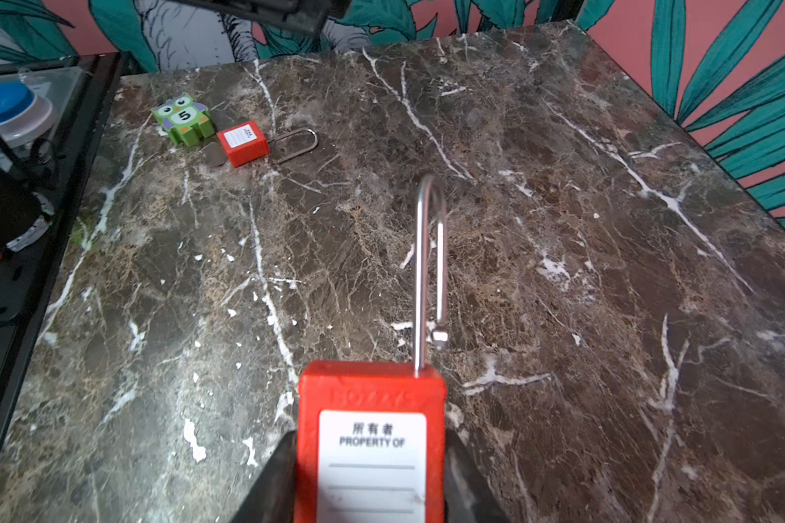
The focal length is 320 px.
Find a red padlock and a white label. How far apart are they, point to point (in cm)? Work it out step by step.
Red padlock: pixel (370, 414), depth ≈ 8.2 cm
White label: pixel (370, 478), depth ≈ 8.1 cm
Offset in the image plane ≈ 1.5 cm
Depth offset = 8.2 - 8.1 = 0.1 cm
Distance = √(offset in the image plane² + depth offset²) = √(1.5² + 0.1²) = 1.5 cm
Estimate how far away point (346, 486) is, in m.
0.081
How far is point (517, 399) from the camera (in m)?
0.243
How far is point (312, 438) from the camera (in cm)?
8.1
